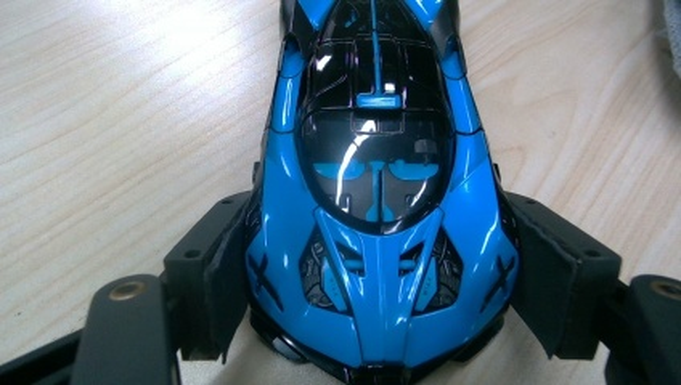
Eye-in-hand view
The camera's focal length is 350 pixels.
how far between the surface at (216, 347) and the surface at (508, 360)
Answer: around 8 cm
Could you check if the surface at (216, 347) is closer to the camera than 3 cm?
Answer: no
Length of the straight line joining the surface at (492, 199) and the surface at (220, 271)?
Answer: around 6 cm
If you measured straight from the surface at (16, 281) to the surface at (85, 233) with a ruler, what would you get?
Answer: around 2 cm
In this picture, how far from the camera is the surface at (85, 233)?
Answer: around 11 cm
